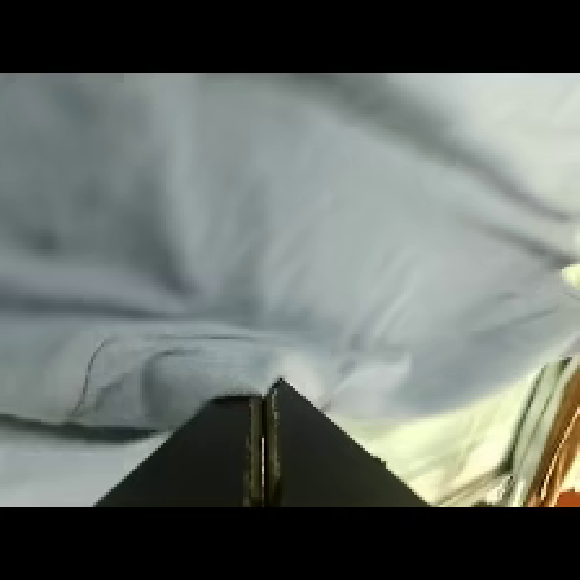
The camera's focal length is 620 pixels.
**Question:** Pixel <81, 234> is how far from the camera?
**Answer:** The camera is 21.9 cm from pixel <81, 234>.

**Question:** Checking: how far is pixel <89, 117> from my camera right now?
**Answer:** 20.3 cm from the camera.

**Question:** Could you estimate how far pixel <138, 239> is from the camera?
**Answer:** The camera is 23.7 cm from pixel <138, 239>.

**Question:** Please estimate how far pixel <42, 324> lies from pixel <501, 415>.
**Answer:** Roughly 55.3 cm in a straight line.

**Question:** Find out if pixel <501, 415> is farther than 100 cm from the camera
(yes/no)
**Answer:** no

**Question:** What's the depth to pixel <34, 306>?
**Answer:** It's 21.9 cm away.

